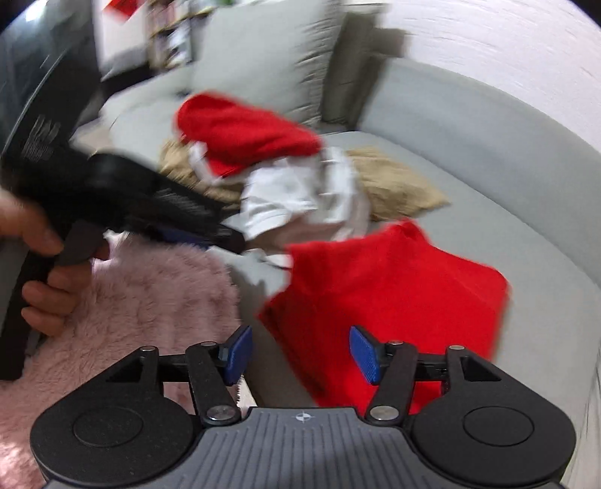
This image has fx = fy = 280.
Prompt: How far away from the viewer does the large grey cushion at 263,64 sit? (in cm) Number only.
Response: 69.3

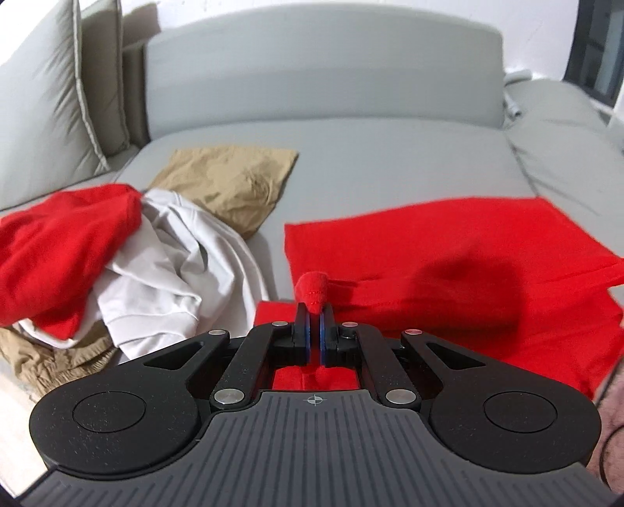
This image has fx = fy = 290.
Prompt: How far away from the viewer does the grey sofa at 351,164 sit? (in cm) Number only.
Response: 44.8

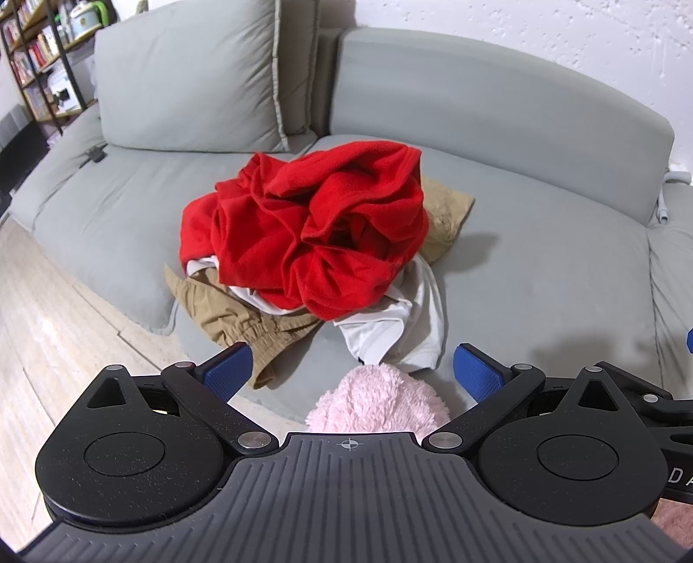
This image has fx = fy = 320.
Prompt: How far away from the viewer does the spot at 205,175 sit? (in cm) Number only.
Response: 70.0

